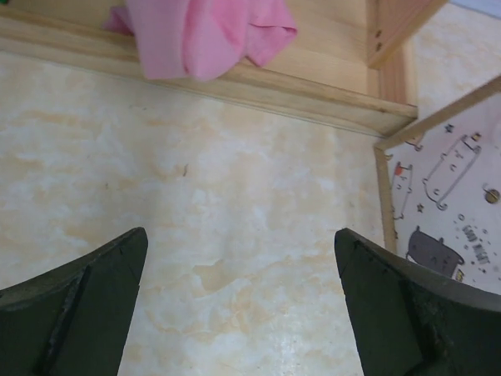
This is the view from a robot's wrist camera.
the pink garment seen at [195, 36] lateral offset from jaws (inches): 1.3 to the left
camera-to-pink garment distance (inches): 8.6
